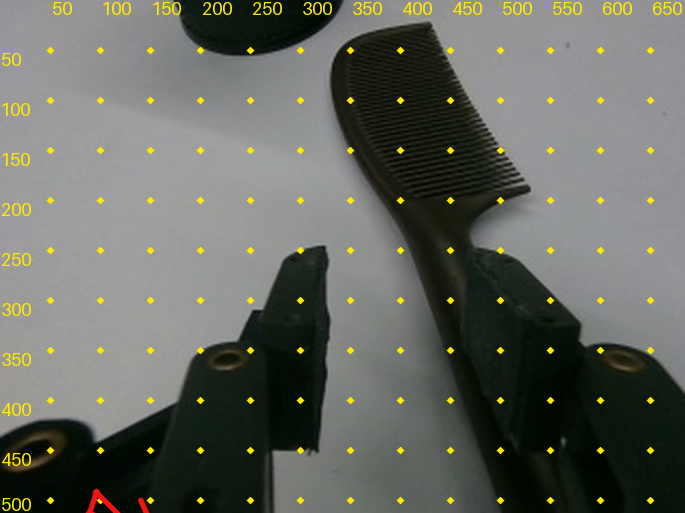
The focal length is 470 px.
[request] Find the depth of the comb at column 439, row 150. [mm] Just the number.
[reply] 165
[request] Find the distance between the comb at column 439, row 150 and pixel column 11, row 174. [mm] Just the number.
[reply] 174
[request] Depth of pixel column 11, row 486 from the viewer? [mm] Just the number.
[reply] 52
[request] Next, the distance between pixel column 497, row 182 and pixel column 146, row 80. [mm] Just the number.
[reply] 163
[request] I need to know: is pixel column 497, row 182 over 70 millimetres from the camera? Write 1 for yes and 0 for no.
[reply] 1
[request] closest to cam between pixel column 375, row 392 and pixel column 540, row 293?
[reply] pixel column 540, row 293
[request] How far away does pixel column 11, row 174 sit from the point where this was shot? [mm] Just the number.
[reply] 195
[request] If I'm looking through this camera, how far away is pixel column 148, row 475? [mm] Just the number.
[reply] 63
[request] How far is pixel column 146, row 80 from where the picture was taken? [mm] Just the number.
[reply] 214
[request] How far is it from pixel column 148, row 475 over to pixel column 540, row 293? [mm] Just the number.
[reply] 66
